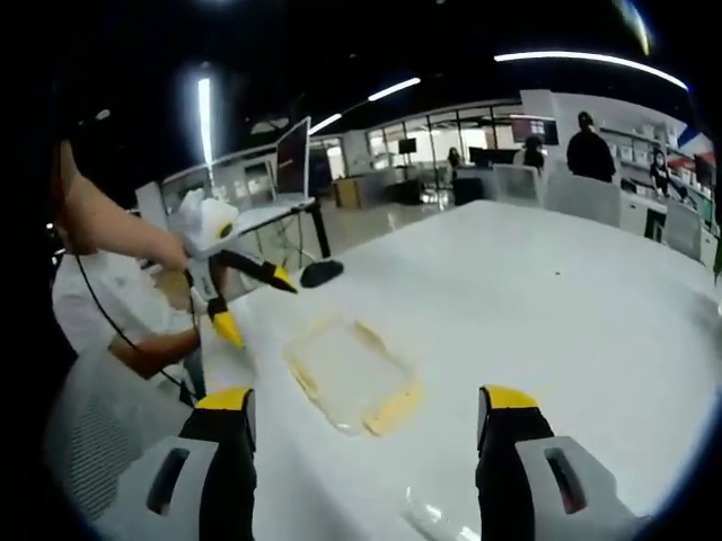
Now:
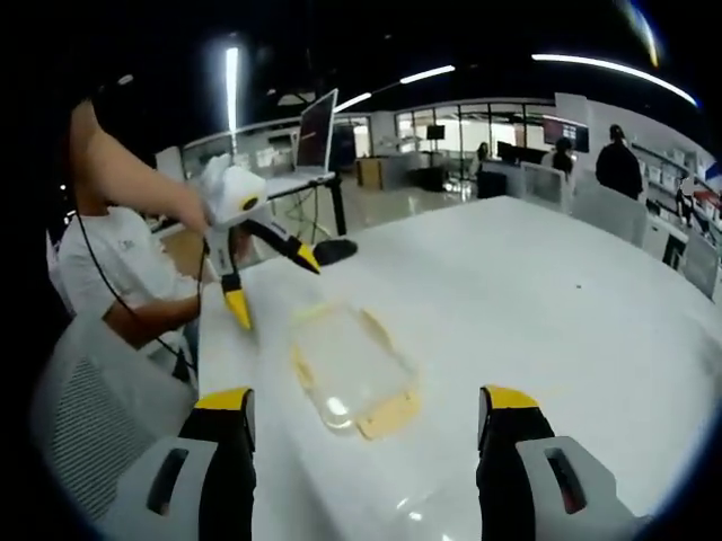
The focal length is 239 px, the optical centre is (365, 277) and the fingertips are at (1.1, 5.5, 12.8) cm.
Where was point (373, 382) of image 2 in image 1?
[374, 385]
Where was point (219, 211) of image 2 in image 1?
[198, 240]
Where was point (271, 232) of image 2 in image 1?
[247, 260]
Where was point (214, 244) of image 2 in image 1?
[197, 273]
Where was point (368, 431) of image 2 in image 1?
[375, 427]
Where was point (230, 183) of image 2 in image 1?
[206, 214]
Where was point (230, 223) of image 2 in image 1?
[209, 252]
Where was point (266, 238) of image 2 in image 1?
[242, 267]
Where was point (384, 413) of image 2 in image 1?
[388, 411]
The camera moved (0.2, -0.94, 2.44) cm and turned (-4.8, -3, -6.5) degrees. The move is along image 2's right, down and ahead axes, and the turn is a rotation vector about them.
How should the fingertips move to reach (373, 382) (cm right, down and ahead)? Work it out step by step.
In image 1: (374, 385)
Lens distortion: small
With the camera's turn undone = (374, 385) rotated by (4.8, 3, 6.5) degrees = (375, 363)
Disparity in y = 363 − 382 = -19 px
Pixels from centre = 363 − 277 = 86 px
Depth = (focal length × move down − pixels from centre × move ahead) / disparity = (239 × (-0.94) − 86 × 2.44) / (-19) = (-224.66 − 209.84) / (-19) = -434.5 / (-19) = 22.9 cm
Right of the camera ≈ 0.9 cm
Down from the camera ≈ 10.8 cm
From the fingertips = (right, down, depth) − fingertips = (0.9, 10.8, 22.9) − (1.1, 5.5, 12.8) = (-0.2, 5.3, 10.1) cm
Between the fingers? no
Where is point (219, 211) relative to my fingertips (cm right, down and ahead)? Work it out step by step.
In image 1: (198, 240)
Lens distortion: too large to triangulate
Depth by eye ≈ 23.1 cm
Right of the camera ≈ -16.8 cm
Down from the camera ≈ -7.7 cm
From the fingertips = (right, down, depth) − fingertips = (-16.8, -7.7, 23.1) − (1.1, 5.5, 12.8) = (-17.9, -13.2, 10.3) cm
Between the fingers? no
